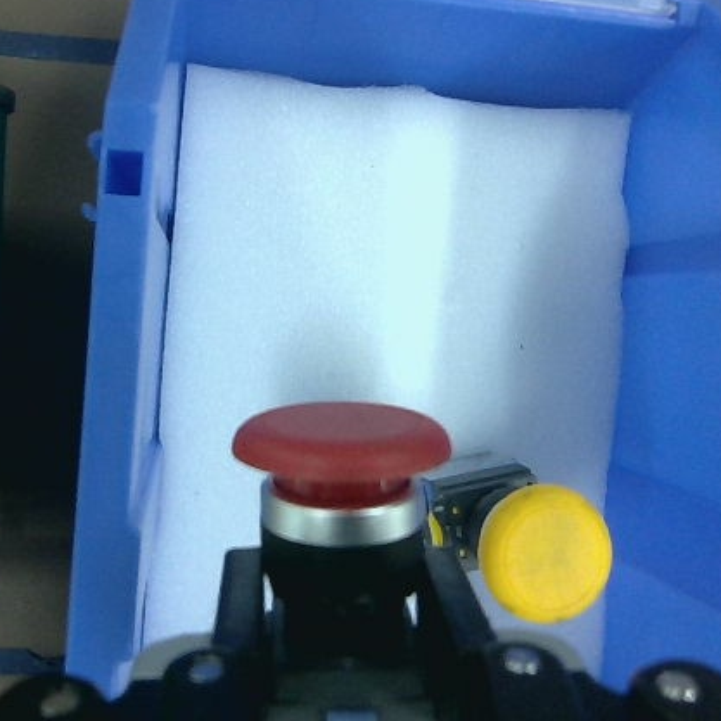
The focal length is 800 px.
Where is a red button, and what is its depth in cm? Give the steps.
Position in the image: (332, 453)
Opposite edges: (236, 455), (448, 455)
Size in the image = 448 - 236 = 212 px
Physical size: about 4.0 cm
Depth = focal length * physical size / size in the image = 800 * 4.0 / 212 = 15.1 cm
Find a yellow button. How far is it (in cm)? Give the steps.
Position in the image: (543, 548)
Opposite edges: (544, 484), (544, 621)
Size in the image = 621 - 484 = 137 px
Physical size: about 3.7 cm
Depth = focal length * physical size / size in the image = 800 * 3.7 / 137 = 21.6 cm
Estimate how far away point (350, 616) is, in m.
0.135
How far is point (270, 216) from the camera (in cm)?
29.0
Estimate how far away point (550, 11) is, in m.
0.267
